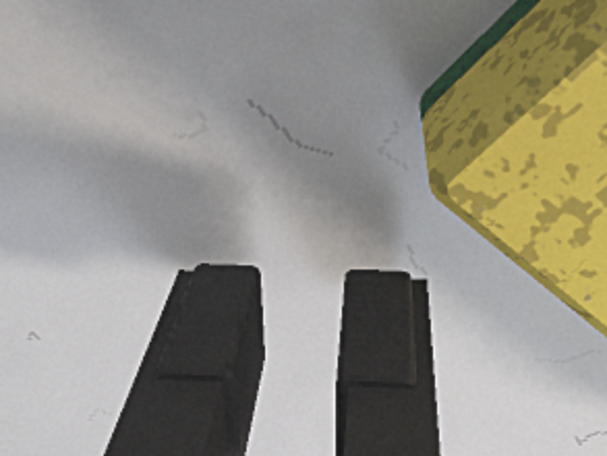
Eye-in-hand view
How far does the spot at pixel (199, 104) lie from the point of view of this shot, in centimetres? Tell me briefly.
Seen from the camera, the spot at pixel (199, 104) lies at a depth of 11 centimetres.
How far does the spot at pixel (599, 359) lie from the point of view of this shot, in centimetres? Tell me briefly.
Seen from the camera, the spot at pixel (599, 359) lies at a depth of 13 centimetres.
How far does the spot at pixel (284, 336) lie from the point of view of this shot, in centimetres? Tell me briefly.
Seen from the camera, the spot at pixel (284, 336) lies at a depth of 14 centimetres.
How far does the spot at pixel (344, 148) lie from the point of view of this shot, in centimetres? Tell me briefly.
Seen from the camera, the spot at pixel (344, 148) lies at a depth of 11 centimetres.
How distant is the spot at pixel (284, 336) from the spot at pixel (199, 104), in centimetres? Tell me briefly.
Between the spot at pixel (199, 104) and the spot at pixel (284, 336), the distance is 5 centimetres.
